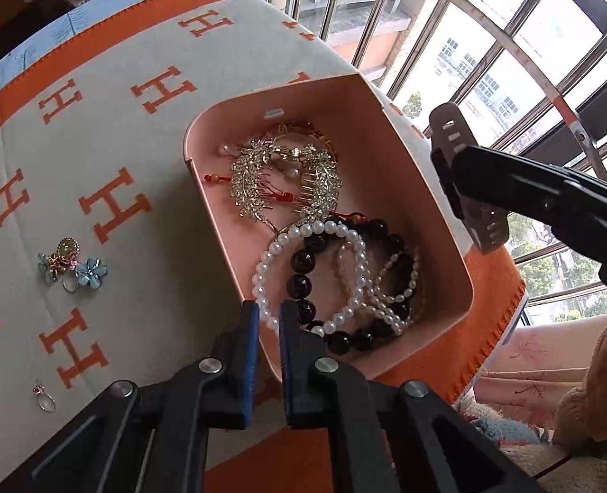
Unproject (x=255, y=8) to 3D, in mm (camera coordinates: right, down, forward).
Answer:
(-48, -278, 253)

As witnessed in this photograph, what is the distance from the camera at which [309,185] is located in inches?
7.47

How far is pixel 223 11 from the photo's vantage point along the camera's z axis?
244mm

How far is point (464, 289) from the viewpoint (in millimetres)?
164

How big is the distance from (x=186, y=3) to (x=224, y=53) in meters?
0.132

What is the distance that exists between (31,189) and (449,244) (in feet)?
1.055

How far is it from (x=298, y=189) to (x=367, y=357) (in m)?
0.119

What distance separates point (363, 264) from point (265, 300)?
0.220 feet

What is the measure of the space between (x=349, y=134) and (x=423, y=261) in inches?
4.28

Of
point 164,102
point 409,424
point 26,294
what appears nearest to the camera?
point 409,424

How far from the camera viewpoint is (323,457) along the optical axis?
16.2 centimetres

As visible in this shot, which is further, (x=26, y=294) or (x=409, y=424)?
(x=26, y=294)

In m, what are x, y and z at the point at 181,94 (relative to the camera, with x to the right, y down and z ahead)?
(-0.101, -0.129, 0.207)

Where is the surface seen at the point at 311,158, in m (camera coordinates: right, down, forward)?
(0.006, -0.060, 0.193)

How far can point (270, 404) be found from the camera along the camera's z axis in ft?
0.544

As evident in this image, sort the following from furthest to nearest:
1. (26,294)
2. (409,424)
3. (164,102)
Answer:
(164,102)
(26,294)
(409,424)

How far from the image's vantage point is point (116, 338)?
0.155 meters

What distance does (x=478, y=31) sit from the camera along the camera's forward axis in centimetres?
31.2

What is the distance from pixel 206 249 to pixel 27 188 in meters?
0.178

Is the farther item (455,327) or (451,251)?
(455,327)

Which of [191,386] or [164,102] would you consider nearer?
[191,386]

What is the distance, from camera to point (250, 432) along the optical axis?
0.158 meters

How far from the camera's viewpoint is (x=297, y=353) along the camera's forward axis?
90mm
